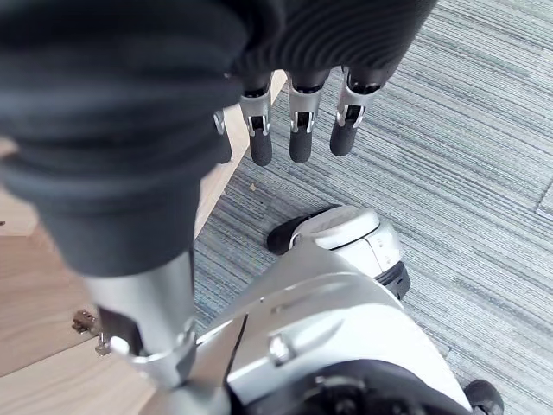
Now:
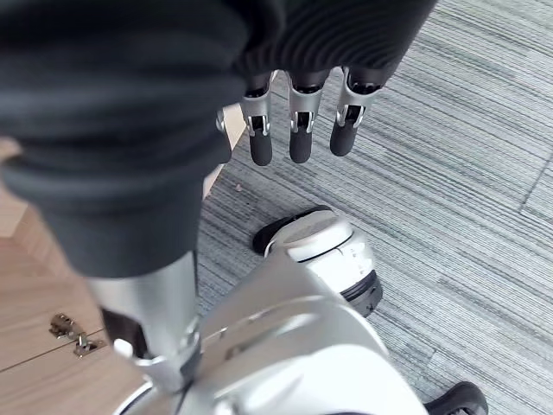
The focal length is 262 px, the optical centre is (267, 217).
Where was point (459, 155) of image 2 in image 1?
[473, 154]
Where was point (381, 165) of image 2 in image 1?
[395, 164]
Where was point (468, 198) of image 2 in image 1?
[483, 197]
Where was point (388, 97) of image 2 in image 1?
[401, 96]
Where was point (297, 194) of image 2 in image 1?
[311, 193]
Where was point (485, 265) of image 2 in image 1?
[500, 264]
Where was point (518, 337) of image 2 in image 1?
[534, 336]
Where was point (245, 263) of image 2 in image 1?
[260, 261]
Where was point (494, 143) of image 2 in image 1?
[509, 142]
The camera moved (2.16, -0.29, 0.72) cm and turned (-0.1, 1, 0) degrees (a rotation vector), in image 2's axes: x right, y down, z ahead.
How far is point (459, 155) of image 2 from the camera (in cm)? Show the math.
Match in image 1: (473, 154)
Lens distortion: small
Corrected for the turn = (473, 154) rotated by (0.1, -1, 0) degrees = (466, 154)
Parallax in x = 466 - 459 = 7 px, too small to triangulate
Depth by eye ≈ 53.2 cm
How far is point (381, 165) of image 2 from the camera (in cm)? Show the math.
Match in image 1: (395, 164)
Lens distortion: small
Corrected for the turn = (395, 164) rotated by (0.1, -1, 0) degrees = (389, 164)
Parallax in x = 389 - 381 = 8 px, too small to triangulate
Depth by eye ≈ 56.0 cm
